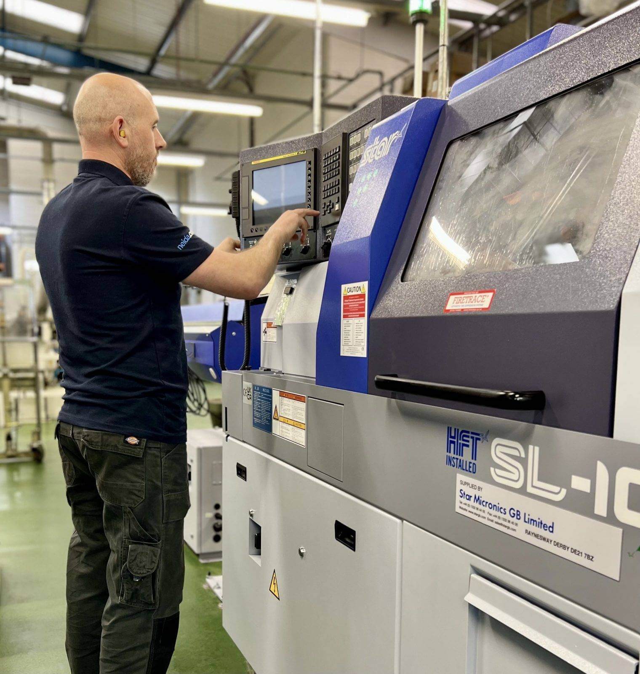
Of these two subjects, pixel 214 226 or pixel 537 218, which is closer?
pixel 537 218

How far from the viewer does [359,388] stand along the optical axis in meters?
1.14

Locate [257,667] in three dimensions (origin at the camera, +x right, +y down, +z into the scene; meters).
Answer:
(-0.17, 0.89, 1.61)

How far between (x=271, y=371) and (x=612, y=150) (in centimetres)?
109

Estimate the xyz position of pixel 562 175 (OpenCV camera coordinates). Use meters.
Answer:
(0.34, -0.23, 0.84)

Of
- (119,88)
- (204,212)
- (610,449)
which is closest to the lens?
(610,449)

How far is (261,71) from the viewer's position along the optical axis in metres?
9.87

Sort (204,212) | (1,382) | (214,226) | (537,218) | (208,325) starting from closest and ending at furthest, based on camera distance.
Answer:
1. (537,218)
2. (208,325)
3. (1,382)
4. (204,212)
5. (214,226)

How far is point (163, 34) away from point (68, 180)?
5.56 m

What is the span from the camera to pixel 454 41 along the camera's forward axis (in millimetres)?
5594

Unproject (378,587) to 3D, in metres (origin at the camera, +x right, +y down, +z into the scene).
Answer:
(0.10, 0.45, 1.08)

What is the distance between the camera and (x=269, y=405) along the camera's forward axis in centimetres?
152

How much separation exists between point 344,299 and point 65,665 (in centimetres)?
170

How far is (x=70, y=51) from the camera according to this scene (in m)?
8.82

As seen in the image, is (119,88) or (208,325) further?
(208,325)

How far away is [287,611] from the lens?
1.43 m

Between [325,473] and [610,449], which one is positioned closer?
[610,449]

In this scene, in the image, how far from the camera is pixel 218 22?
7.71m

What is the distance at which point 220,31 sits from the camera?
8.00m

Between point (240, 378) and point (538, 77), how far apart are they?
110 centimetres

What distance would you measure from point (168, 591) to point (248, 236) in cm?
97

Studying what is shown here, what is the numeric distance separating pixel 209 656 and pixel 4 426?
192 inches

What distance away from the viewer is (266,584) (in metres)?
1.56
